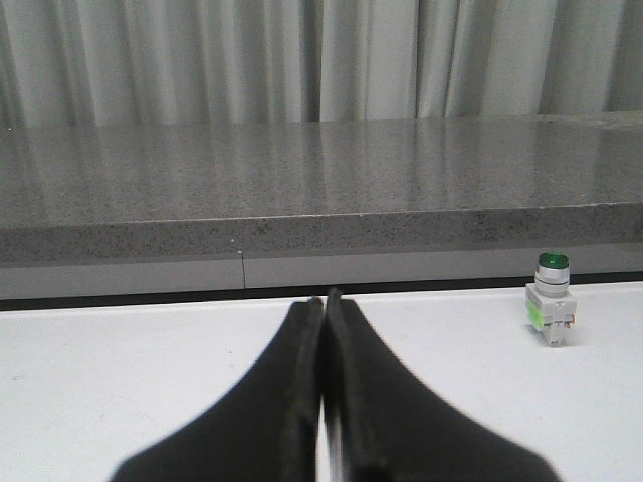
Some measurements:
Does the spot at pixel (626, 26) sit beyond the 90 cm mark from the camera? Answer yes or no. yes
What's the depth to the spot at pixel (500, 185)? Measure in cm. Its depth is about 59.8 cm.
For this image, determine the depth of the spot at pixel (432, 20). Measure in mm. Estimated at 1053 mm.
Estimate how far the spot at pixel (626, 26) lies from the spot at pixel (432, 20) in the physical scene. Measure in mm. My estimate is 447 mm.
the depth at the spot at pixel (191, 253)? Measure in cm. That's 52.3 cm.
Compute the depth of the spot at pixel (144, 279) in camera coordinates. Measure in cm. 53.9 cm.
